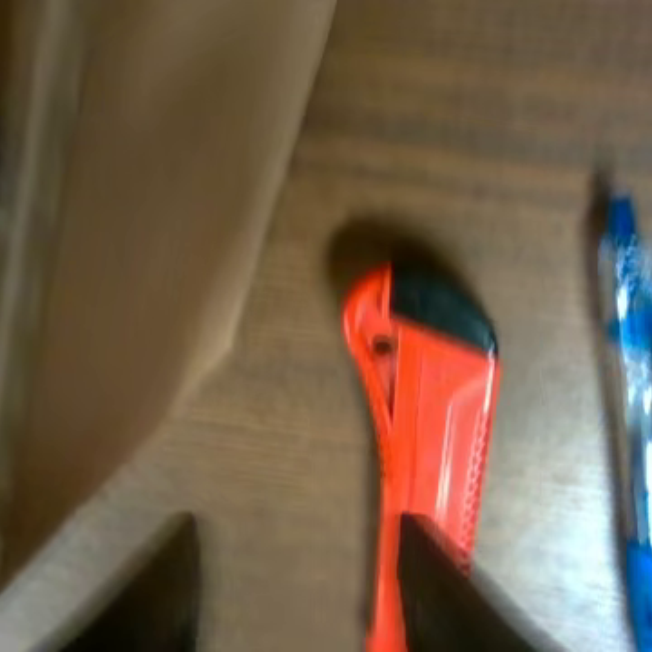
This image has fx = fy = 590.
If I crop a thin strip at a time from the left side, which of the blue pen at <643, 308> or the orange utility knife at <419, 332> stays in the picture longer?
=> the blue pen
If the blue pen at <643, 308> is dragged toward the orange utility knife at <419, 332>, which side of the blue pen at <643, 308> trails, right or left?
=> right
